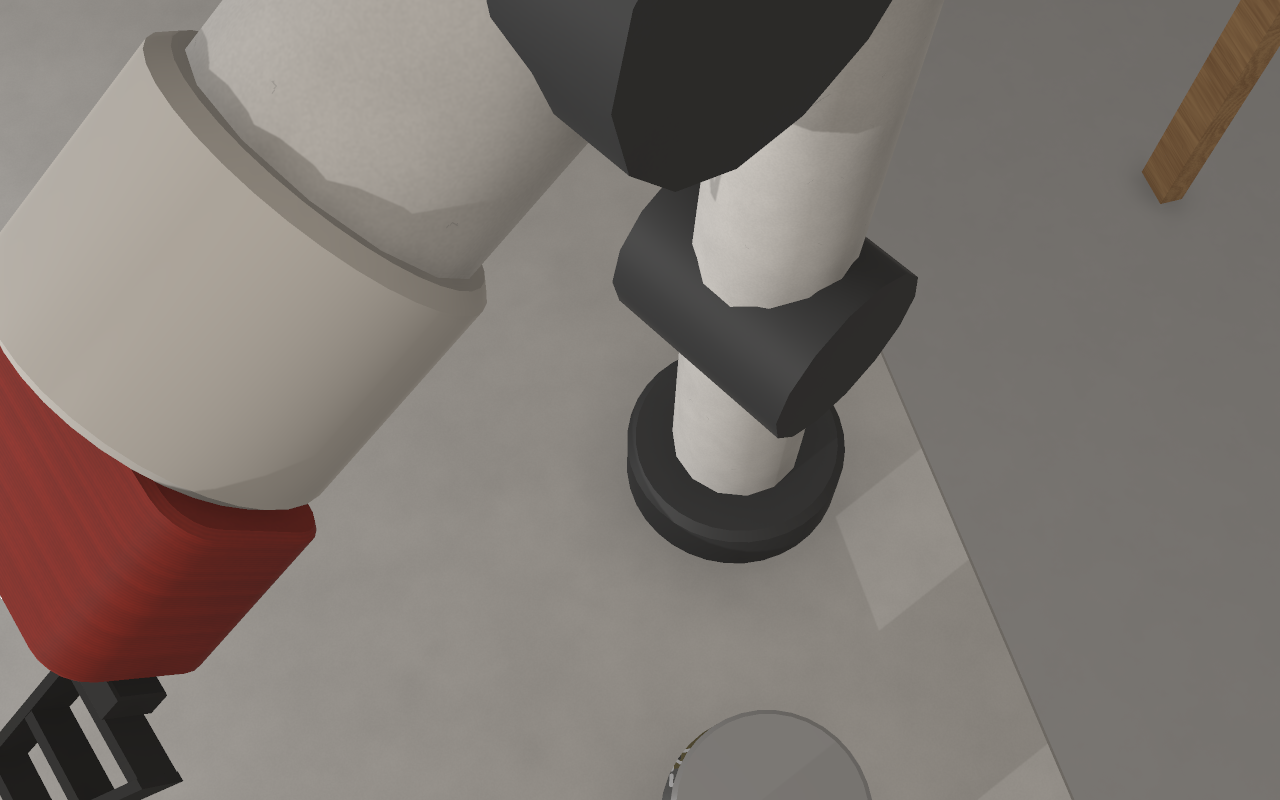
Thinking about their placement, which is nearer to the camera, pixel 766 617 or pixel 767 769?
pixel 767 769

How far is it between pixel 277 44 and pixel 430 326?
5.0cm

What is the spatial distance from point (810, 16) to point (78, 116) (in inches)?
25.18

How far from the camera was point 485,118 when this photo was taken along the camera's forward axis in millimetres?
195

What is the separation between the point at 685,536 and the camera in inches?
23.29

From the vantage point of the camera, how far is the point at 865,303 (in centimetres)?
44.2

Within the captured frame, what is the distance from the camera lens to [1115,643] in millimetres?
1556

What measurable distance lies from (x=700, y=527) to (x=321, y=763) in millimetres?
198

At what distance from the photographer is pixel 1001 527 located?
1626 millimetres

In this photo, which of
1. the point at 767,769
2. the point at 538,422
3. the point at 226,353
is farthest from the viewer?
the point at 538,422

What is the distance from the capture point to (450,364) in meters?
0.658

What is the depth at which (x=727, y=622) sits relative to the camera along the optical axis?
0.596 m

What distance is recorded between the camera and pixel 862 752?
1.865 ft

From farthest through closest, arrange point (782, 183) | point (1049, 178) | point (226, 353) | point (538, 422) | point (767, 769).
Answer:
point (1049, 178)
point (538, 422)
point (767, 769)
point (782, 183)
point (226, 353)

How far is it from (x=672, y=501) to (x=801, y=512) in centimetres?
5.9

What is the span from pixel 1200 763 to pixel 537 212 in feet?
3.883

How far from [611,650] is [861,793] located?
0.164m

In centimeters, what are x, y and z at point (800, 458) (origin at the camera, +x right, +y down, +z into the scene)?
(7.5, 2.7, 59.7)

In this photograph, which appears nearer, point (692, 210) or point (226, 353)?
point (226, 353)

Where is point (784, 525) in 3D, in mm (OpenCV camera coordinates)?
(66, 57, 583)

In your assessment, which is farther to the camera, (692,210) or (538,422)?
(538,422)

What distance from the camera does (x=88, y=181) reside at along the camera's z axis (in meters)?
0.198

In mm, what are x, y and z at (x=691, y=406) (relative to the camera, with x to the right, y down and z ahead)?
(22, 3, 540)
